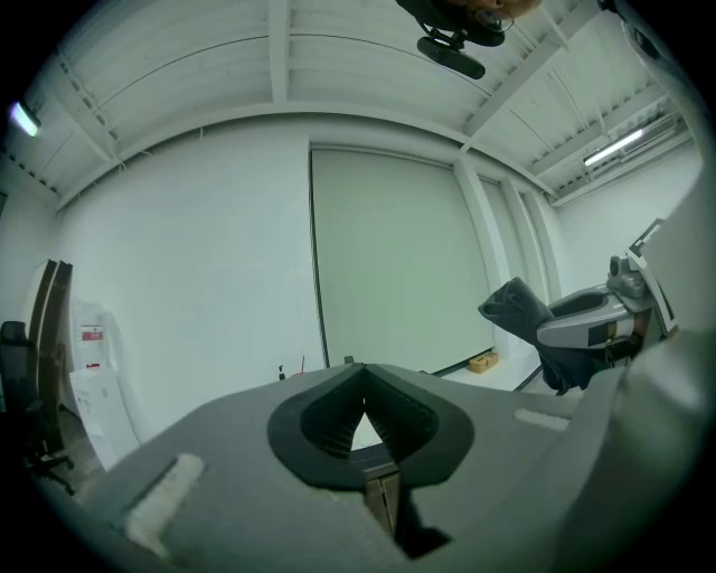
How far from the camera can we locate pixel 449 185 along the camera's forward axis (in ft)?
4.684

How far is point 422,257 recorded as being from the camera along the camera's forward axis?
4.114 feet

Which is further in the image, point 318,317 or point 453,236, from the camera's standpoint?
point 453,236

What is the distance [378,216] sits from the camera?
4.022 feet

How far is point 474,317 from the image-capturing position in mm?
1292

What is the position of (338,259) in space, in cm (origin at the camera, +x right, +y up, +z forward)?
(-12.7, 15.9, 113.1)

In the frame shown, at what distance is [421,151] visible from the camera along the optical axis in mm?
1325

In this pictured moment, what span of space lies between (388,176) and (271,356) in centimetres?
157.0

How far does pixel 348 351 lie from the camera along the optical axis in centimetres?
107.0

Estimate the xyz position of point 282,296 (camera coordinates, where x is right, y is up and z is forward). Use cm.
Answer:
(-39.0, -7.2, 83.6)

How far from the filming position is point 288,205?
91.6 cm

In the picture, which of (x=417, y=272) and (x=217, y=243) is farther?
(x=417, y=272)

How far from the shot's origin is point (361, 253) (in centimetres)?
116.6

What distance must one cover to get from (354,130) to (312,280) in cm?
127.4

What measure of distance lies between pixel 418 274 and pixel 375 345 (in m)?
0.611

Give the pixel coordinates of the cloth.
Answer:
(515,308)

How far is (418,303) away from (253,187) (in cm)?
138.4
